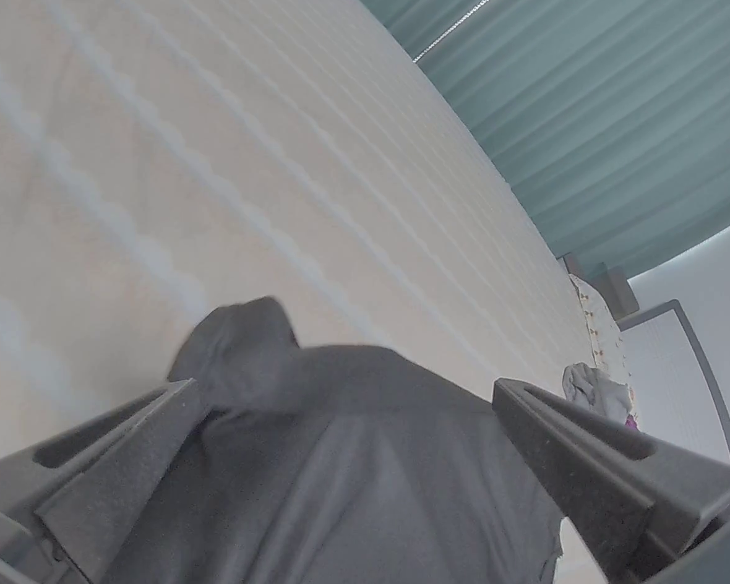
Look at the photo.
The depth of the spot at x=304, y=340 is 21.1 centimetres.
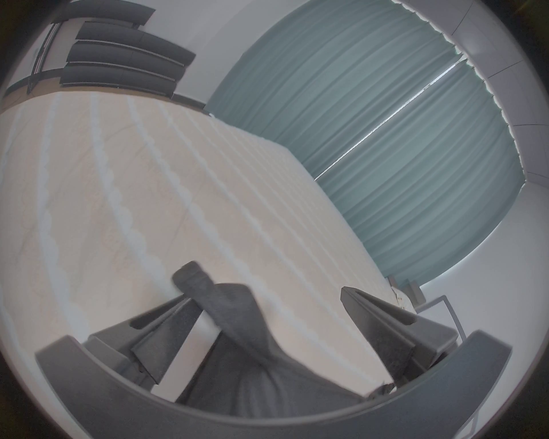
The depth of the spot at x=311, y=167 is 132.2 centimetres.
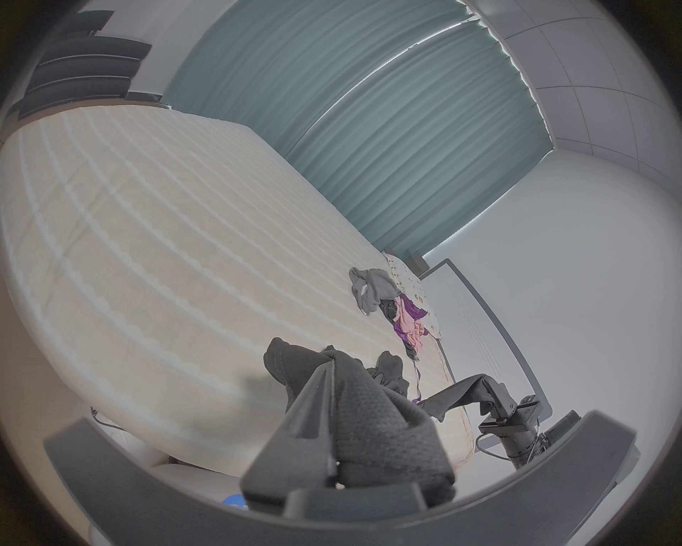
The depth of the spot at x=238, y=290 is 31.0 centimetres.
